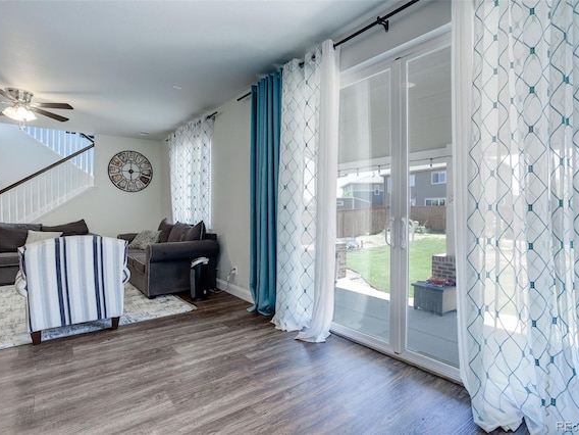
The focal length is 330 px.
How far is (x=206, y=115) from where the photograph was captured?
496 centimetres

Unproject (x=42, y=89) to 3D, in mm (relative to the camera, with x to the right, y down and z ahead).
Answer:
(-2971, -1539, 4024)

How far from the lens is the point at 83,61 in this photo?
10.9 feet

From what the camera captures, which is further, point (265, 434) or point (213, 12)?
point (213, 12)

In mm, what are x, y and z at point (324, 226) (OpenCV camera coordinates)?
(302, 74, 2809)

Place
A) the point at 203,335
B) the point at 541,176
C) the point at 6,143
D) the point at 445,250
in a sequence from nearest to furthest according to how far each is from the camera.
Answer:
the point at 541,176 < the point at 445,250 < the point at 203,335 < the point at 6,143

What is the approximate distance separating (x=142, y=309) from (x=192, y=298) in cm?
58

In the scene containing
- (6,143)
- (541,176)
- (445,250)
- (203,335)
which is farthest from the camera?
(6,143)

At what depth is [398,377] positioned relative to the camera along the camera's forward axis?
2.20 m

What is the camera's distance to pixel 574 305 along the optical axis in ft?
4.81

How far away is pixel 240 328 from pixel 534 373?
7.45ft

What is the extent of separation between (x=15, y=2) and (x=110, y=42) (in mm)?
662

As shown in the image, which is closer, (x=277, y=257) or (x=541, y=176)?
(x=541, y=176)

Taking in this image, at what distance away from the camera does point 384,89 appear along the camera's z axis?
260cm

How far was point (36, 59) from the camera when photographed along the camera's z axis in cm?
326

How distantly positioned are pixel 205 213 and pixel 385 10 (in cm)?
348

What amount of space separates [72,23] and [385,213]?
114 inches

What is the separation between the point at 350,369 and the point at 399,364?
0.37 metres

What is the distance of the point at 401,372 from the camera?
7.42ft

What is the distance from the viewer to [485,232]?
1.79 m

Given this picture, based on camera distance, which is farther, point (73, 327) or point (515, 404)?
point (73, 327)

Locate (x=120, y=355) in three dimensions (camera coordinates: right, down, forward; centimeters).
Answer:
(-129, 106, 255)

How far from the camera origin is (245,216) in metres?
4.12
